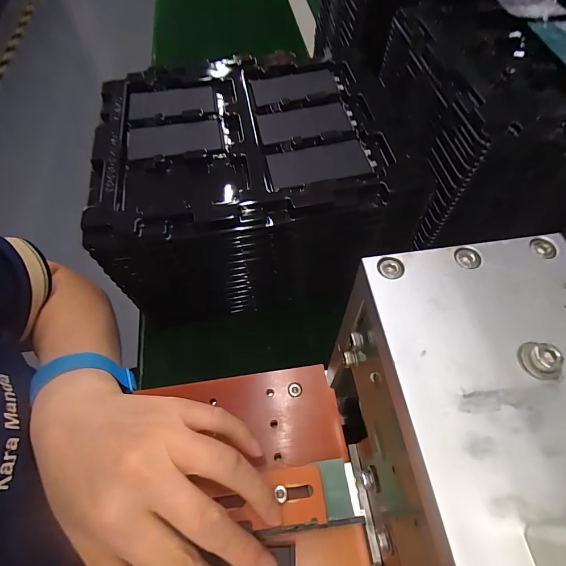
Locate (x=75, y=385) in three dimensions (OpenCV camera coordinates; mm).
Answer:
(-131, 64, 219)

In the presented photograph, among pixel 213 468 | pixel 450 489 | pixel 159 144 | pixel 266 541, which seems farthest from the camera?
pixel 159 144

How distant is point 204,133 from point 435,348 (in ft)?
0.980

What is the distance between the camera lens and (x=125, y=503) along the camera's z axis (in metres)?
0.162

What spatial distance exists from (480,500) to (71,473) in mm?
182

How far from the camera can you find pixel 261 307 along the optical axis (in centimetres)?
37.9

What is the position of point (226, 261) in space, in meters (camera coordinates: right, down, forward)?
(-0.049, -0.018, 0.302)

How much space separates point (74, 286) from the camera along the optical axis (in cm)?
34.1

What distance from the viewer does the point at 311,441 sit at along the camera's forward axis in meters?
0.223

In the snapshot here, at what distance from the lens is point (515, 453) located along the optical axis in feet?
0.320

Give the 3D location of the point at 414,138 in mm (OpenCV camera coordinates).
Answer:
(113, -123, 299)

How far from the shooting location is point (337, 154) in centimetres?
31.2

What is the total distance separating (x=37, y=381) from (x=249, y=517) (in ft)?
0.539

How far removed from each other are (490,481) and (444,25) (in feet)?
1.362

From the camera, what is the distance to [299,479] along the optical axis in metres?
0.201

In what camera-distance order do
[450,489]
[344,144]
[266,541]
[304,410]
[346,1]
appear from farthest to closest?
1. [346,1]
2. [344,144]
3. [304,410]
4. [266,541]
5. [450,489]

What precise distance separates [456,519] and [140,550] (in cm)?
14.5

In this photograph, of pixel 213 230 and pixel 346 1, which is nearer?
pixel 213 230

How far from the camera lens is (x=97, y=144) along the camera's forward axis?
39.5cm

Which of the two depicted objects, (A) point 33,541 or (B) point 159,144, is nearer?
(A) point 33,541

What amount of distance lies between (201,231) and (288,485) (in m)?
0.181

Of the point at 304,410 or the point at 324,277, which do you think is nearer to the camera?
the point at 304,410

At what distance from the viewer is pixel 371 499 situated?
17.8 centimetres
